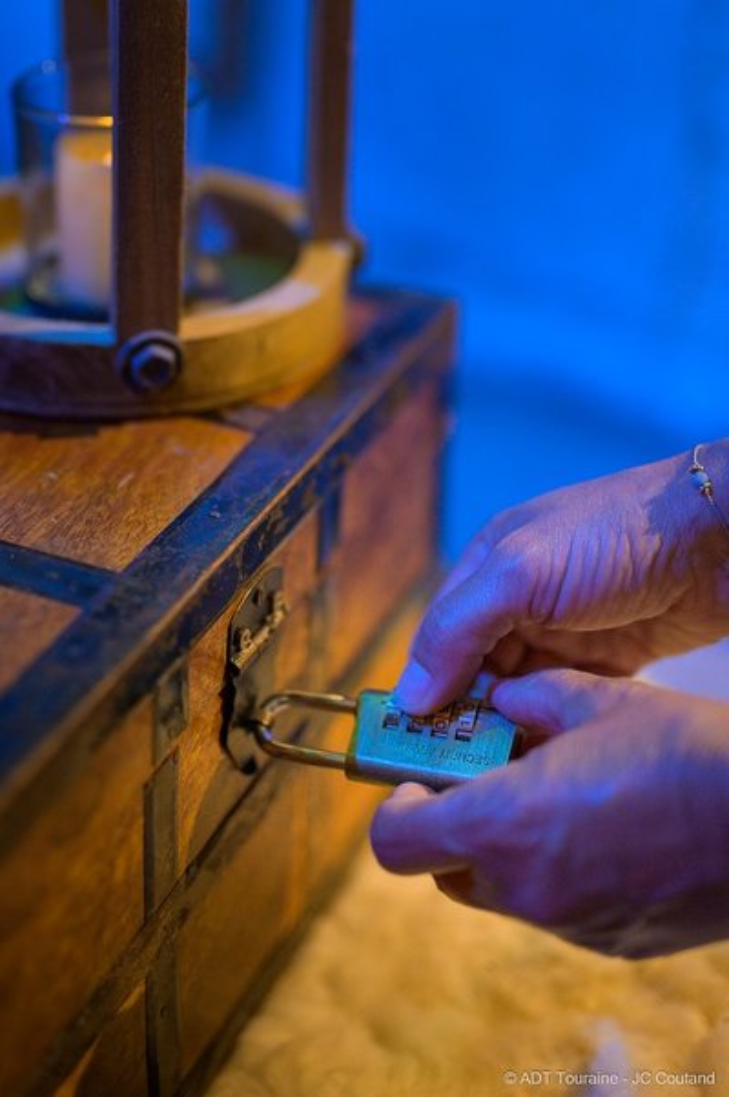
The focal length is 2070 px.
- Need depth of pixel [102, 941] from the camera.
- 25.6 in
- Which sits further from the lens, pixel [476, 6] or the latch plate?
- Pixel [476, 6]
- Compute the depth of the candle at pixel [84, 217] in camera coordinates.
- 31.4 in
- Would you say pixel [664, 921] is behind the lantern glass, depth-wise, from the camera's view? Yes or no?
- No
